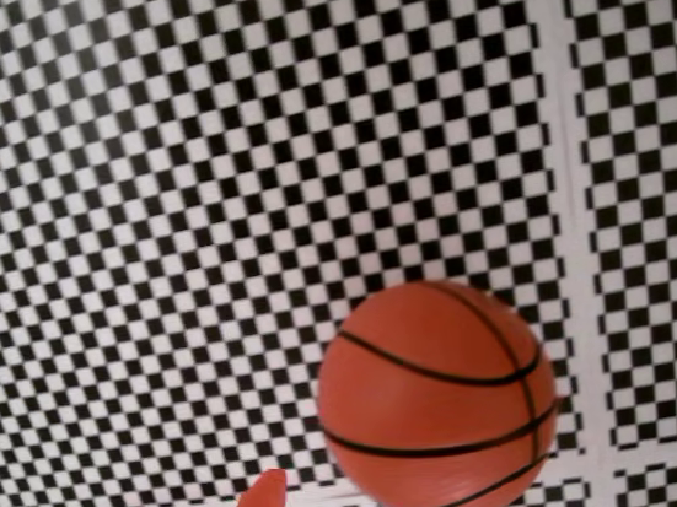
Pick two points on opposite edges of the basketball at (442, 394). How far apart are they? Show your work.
Physical span ≈ 5.7 cm
Endpoints: (372, 497), (504, 306)
Apparent span = √((504 - 372)² + (497 - 306)²) = 232 px
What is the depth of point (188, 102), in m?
0.14
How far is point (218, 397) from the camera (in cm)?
16.4
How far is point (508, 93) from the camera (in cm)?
13.1
